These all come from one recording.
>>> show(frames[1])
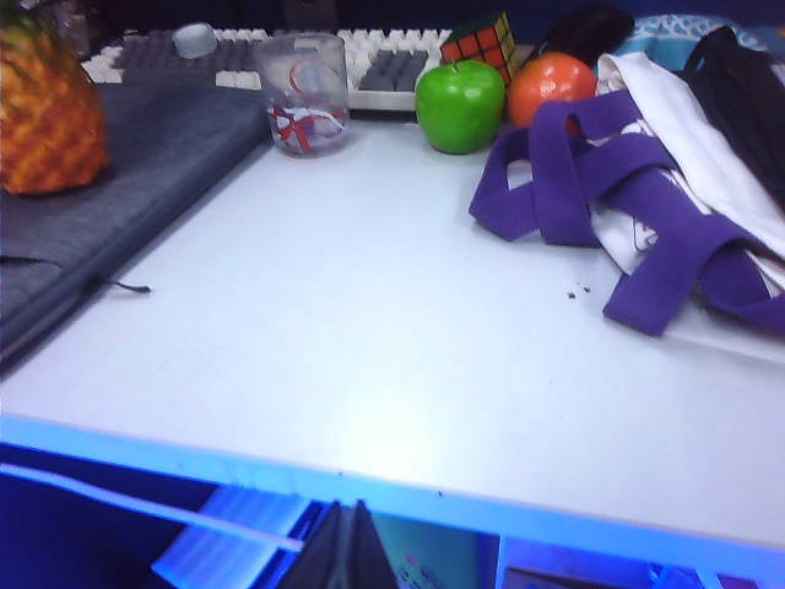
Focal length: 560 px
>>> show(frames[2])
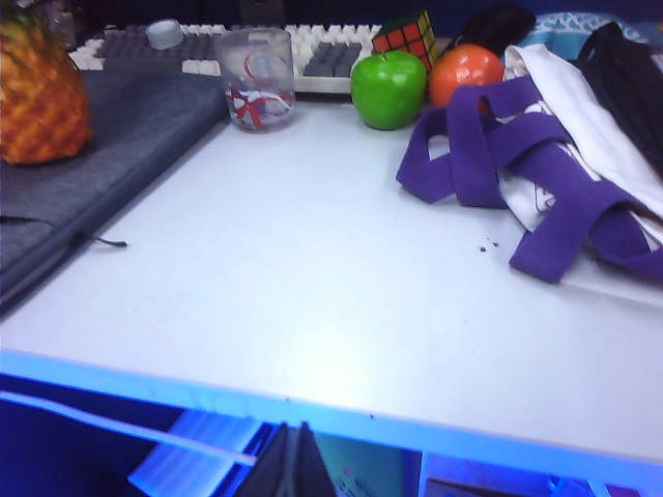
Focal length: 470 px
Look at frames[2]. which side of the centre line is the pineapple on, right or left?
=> Left
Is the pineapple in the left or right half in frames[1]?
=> Left
